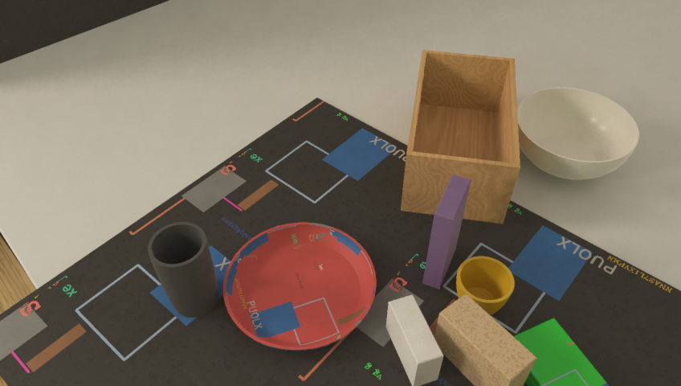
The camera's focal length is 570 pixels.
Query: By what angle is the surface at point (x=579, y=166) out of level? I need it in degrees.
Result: 85
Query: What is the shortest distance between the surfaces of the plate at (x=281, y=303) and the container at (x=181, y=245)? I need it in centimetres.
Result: 0.6
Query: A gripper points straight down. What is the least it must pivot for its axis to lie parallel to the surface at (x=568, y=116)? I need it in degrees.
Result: 36
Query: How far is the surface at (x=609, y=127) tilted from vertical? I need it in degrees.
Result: 27
